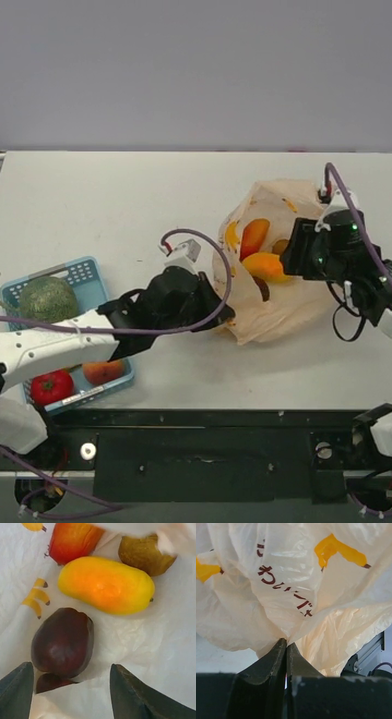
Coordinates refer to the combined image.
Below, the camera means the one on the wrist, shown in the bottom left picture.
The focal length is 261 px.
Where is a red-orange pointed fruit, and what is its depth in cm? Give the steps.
Position in the image: (74, 538)
Endpoints: (52, 534), (92, 551)
Span in pixels = √((92 - 52)² + (551 - 534)²) = 43 px
Real span ≈ 5.5 cm
Depth = focal length · real span / span in pixels = 261 · 5.5 / 43 = 33.4 cm
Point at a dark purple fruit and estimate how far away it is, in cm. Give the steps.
Position in the image: (63, 642)
Endpoints: (53, 673), (74, 609)
Span in pixels = √((74 - 53)² + (673 - 609)²) = 67 px
Real span ≈ 7.8 cm
Depth = focal length · real span / span in pixels = 261 · 7.8 / 67 = 30.4 cm
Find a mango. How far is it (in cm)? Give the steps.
Position in the image: (105, 585)
Endpoints: (62, 569), (150, 601)
Span in pixels = √((150 - 62)² + (601 - 569)²) = 94 px
Real span ≈ 11.4 cm
Depth = focal length · real span / span in pixels = 261 · 11.4 / 94 = 31.7 cm
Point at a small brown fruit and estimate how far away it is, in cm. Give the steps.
Position in the image: (146, 553)
Endpoints: (121, 540), (171, 564)
Span in pixels = √((171 - 121)² + (564 - 540)²) = 55 px
Real span ≈ 6.5 cm
Depth = focal length · real span / span in pixels = 261 · 6.5 / 55 = 30.8 cm
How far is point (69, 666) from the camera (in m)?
0.294
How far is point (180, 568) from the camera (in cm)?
31.9
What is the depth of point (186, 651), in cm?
31.4
